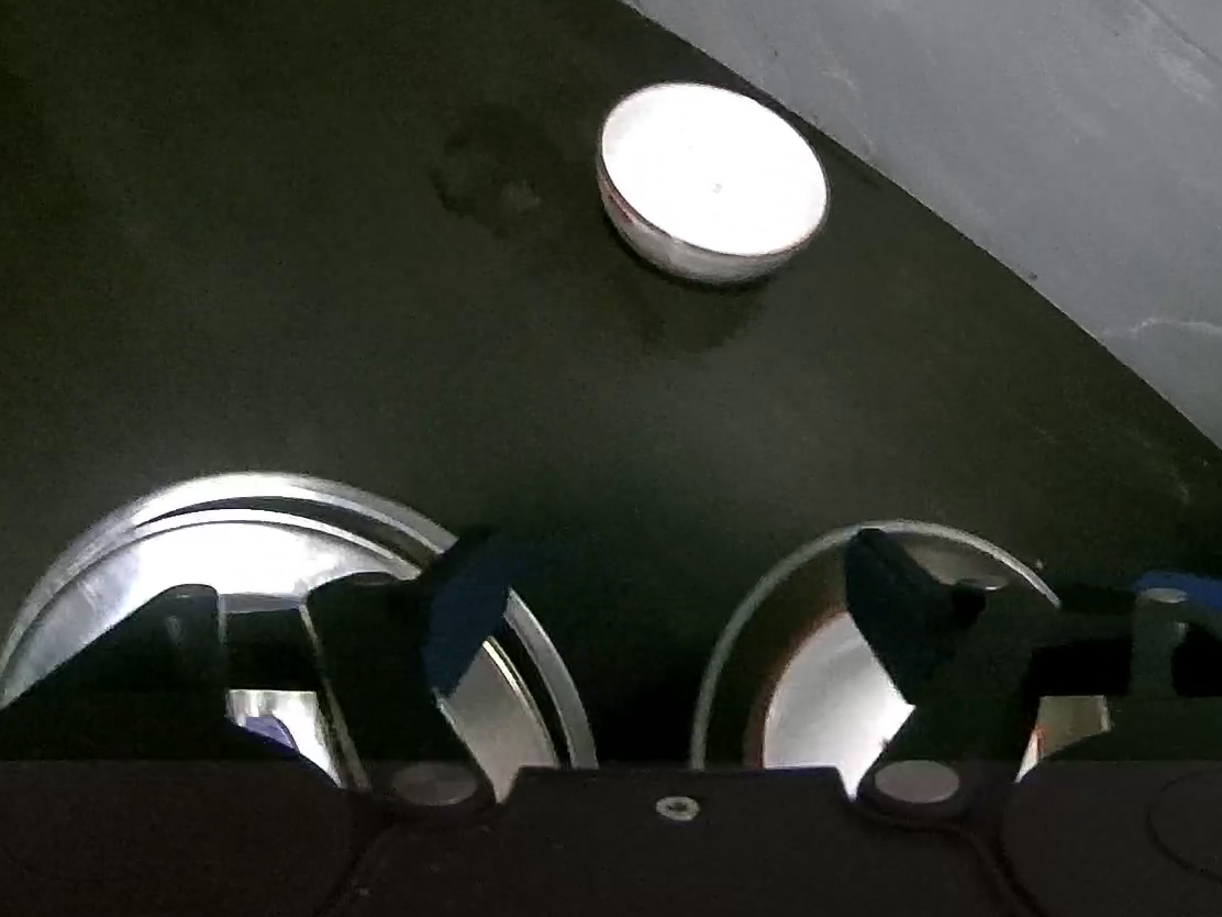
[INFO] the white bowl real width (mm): 88
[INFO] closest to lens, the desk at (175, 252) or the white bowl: desk
